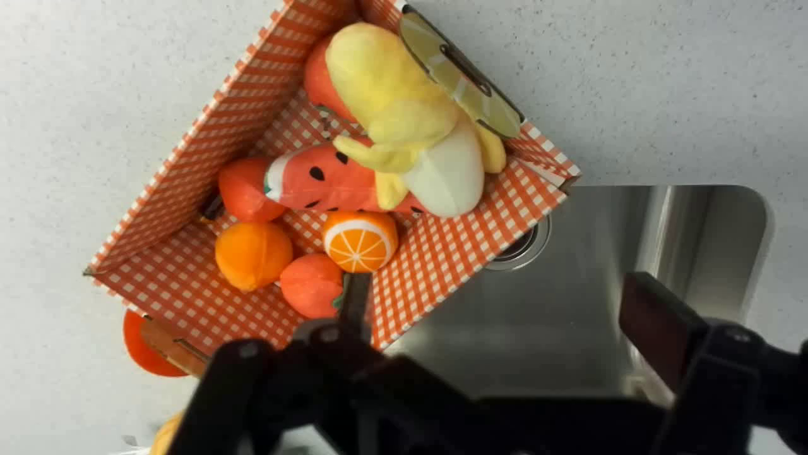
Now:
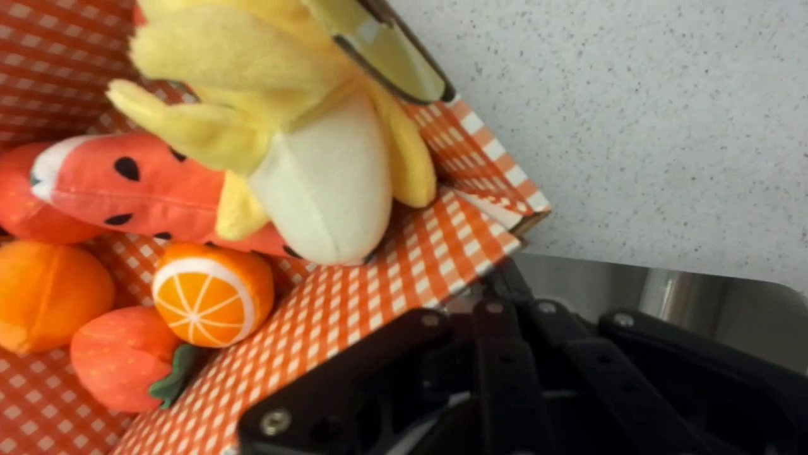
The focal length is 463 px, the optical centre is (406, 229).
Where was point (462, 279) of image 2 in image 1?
[534, 218]
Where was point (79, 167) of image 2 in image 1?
[292, 177]
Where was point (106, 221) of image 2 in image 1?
[305, 206]
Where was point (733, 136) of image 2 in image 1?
[702, 90]
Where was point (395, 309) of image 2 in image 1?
[496, 239]
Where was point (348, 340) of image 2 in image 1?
[468, 258]
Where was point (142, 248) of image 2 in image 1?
[303, 216]
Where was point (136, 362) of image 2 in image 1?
[324, 287]
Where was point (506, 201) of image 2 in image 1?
[553, 168]
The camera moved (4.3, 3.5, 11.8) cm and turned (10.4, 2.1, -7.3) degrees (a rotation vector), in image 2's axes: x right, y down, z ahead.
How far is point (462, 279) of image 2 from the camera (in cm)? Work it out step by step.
Match in image 1: (534, 218)
Lens distortion: small
Corrected for the turn = (534, 218) rotated by (-10.4, -2.1, 7.3) degrees = (513, 318)
Parallax in x = 513 - 462 = 51 px
Pixels from centre = 513 - 406 = 107 px
Depth = (focal length * move right - pixels from centre * move ahead) / parallax = (463 * 4.3 - 107 * 11.8) / 51 = (1990.9 - 1262.6) / 51 = 728.3 / 51 = 14.3 cm
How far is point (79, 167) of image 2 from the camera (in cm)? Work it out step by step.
Match in image 1: (292, 177)
Lens distortion: small
Corrected for the turn = (292, 177) rotated by (-10.4, -2.1, 7.3) degrees = (277, 246)
Parallax in x = 277 - 79 = 198 px
Pixels from centre = 277 - 406 = -129 px
Depth = (focal length * move right - pixels from centre * move ahead) / parallax = (463 * 4.3 - (-129) * 11.8) / 198 = (1990.9 - (-1522.2)) / 198 = 3513.1 / 198 = 17.7 cm
